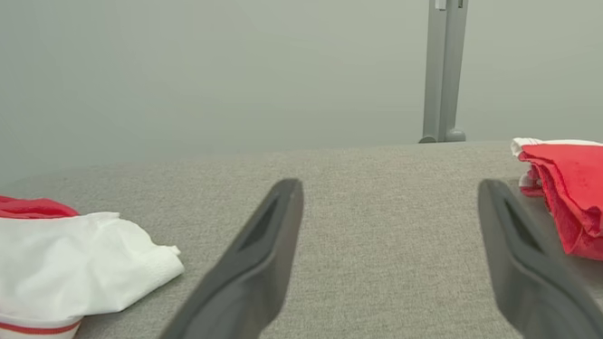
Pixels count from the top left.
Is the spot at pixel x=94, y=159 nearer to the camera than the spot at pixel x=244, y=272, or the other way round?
Going with the spot at pixel x=244, y=272.
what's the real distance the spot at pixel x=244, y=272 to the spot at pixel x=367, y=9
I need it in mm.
I get 700 millimetres.
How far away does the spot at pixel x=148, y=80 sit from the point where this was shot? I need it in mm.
771 millimetres, roughly.
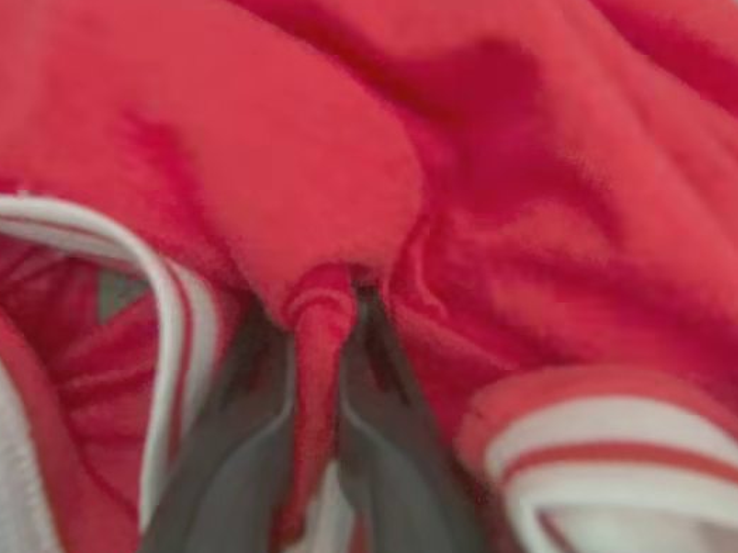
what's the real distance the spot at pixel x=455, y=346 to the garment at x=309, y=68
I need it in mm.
I get 44 millimetres.
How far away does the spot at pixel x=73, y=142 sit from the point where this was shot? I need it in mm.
85 millimetres, roughly.
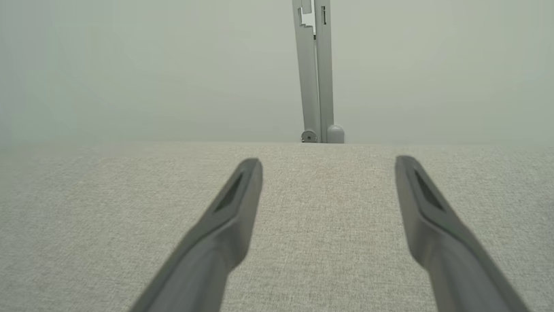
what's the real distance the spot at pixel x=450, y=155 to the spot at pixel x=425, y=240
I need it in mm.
I get 352 millimetres.
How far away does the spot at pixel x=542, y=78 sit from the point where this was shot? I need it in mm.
598 millimetres, roughly.
